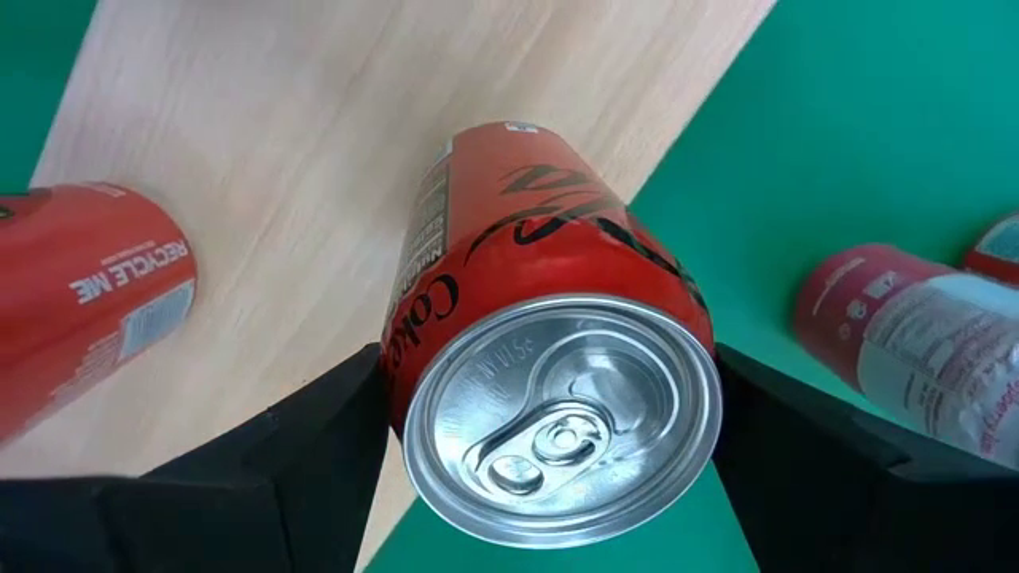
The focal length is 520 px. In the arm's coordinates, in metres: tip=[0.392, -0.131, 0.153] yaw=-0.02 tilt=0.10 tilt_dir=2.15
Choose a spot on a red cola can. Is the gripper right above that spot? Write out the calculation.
Red cola can: pixel (556, 397)
Where the gripper would land: (556, 373)
Offset right in the image ≈ -0.001 m
Offset up in the image ≈ 0.005 m, after correcting for the viewing angle (in raw pixels, the point is below the landing spot)
Image right, in the arm's axes = (cos(yaw), sin(yaw)) = (cos(-0.02), sin(-0.02)) = (1.000, -0.020)
Image up, in the arm's axes = (-sin(yaw), cos(yaw)) = (0.020, 1.000)
Move = offset right × image right + offset up × image up = -0.001 × (1.000, -0.020) + 0.005 × (0.020, 1.000) = (-0.001, 0.005) m
New position = tip + move = (0.392, -0.131) + (-0.001, 0.005) = (0.391, -0.126) m
Distance to move = √((-0.001)² + 0.005²) = 0.005 m
Lined up (within 0.02 m)? 0.005 < 0.02, so yes
